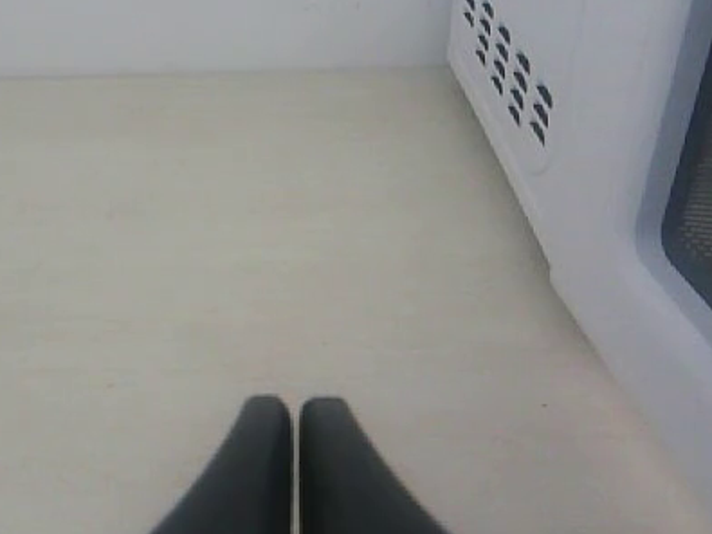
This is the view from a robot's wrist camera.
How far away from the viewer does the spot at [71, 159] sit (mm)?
578 millimeters
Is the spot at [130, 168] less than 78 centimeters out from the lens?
yes
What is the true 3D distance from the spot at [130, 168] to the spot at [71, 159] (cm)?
4.3 centimeters
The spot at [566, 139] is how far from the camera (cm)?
43.4 centimeters
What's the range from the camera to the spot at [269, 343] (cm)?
42.8 centimeters
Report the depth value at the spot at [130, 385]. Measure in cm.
40.1 centimeters
